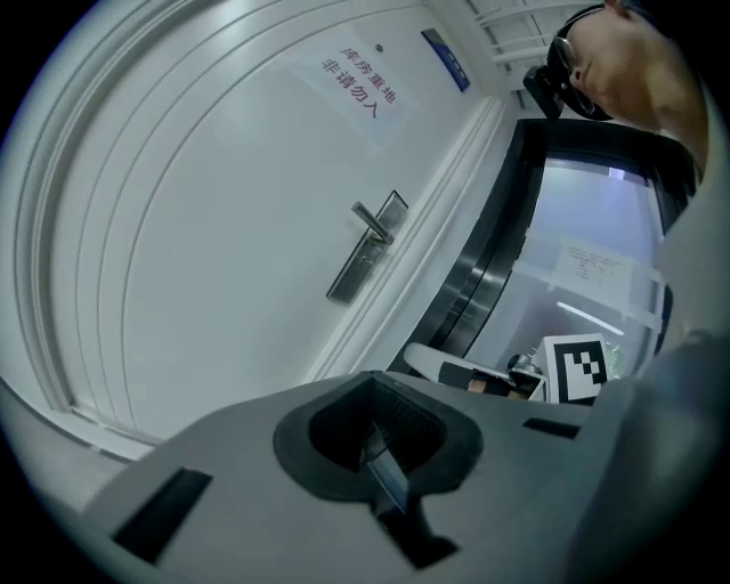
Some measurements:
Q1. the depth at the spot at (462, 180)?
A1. 475 millimetres

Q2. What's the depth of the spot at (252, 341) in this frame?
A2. 361 millimetres

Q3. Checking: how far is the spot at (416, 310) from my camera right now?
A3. 602 millimetres

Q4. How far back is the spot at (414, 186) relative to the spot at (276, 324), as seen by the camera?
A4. 63 millimetres

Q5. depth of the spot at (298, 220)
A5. 329 millimetres

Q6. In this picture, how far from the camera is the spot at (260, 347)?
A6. 377 millimetres

